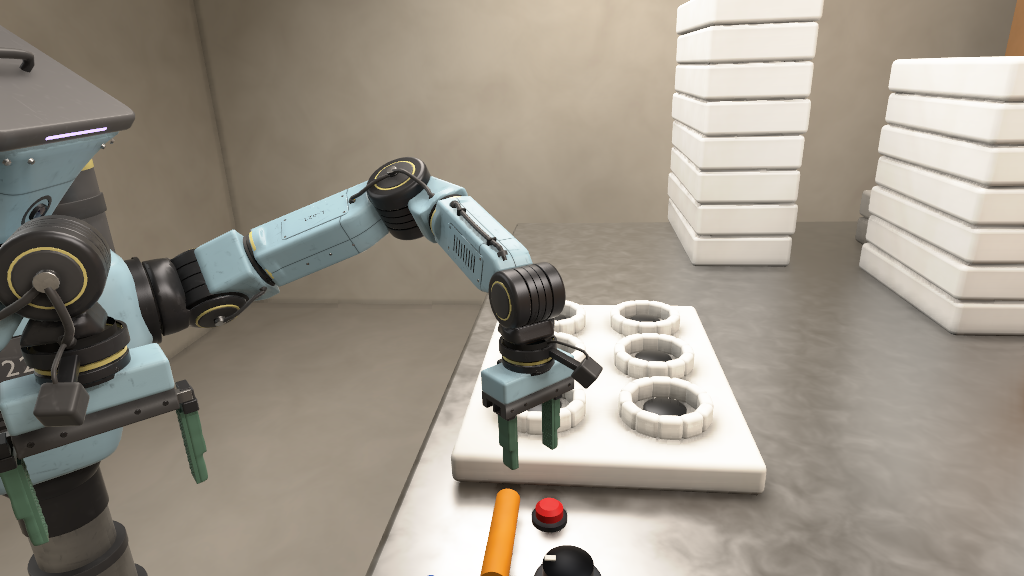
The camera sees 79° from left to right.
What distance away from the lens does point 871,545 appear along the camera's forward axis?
83.1 centimetres

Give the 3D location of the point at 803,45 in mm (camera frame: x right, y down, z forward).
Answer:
(814, -677, 1725)

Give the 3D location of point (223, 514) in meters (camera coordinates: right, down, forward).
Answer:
(-1.030, 0.809, 2.207)

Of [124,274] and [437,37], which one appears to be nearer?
[124,274]

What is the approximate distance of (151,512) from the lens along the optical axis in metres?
2.230

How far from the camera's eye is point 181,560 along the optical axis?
6.573 feet

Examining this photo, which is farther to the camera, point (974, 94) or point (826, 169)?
point (826, 169)

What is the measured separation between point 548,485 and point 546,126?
2.963 meters

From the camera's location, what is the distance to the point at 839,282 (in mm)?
1800

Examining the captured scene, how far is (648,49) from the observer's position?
3.444 m

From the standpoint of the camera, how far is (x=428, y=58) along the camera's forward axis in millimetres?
3590

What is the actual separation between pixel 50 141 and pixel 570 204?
3257 mm

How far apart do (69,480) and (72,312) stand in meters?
0.521

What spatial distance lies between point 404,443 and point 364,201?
6.194 ft

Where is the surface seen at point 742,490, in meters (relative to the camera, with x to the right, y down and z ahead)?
(0.345, 0.303, 0.926)

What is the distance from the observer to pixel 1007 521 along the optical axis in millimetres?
865

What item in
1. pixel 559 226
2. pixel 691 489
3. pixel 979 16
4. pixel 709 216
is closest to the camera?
pixel 691 489

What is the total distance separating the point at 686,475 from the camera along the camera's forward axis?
92.8 centimetres

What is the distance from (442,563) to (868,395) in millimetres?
882

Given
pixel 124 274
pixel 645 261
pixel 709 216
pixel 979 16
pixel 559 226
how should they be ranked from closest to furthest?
pixel 124 274 → pixel 709 216 → pixel 645 261 → pixel 559 226 → pixel 979 16

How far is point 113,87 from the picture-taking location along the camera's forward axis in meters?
3.018

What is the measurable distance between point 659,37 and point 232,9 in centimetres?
247.1

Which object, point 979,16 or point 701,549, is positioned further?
point 979,16
